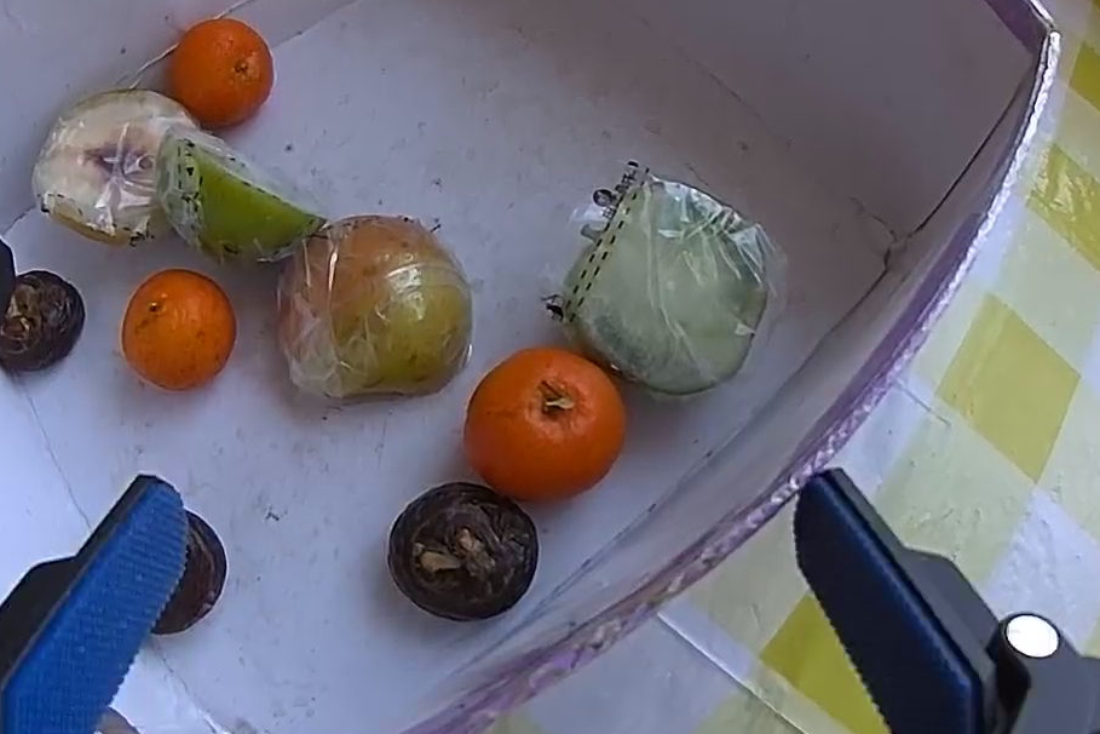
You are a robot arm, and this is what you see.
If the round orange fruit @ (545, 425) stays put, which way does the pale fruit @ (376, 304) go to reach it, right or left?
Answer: right
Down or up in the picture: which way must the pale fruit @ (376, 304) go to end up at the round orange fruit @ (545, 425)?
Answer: down
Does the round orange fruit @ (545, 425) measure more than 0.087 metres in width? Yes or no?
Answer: no
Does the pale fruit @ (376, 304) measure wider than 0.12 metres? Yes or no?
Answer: no
